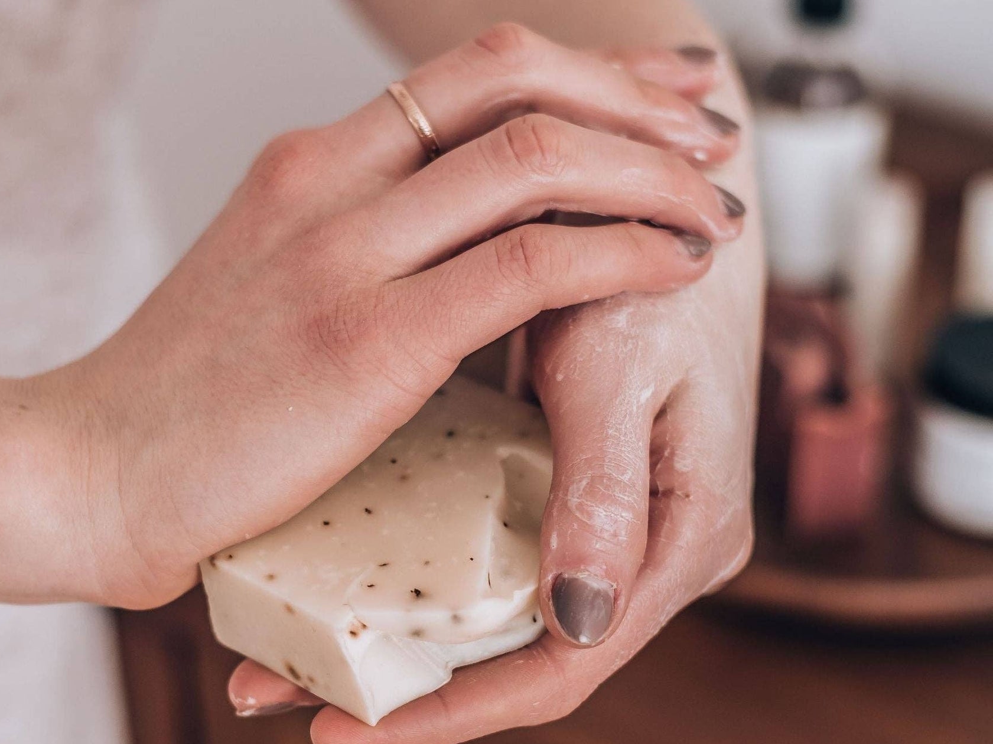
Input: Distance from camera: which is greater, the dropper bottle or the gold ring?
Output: The dropper bottle is the farther one.
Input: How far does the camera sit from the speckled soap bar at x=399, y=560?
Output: I'd estimate 344 mm.
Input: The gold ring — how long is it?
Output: That's around 16 mm.
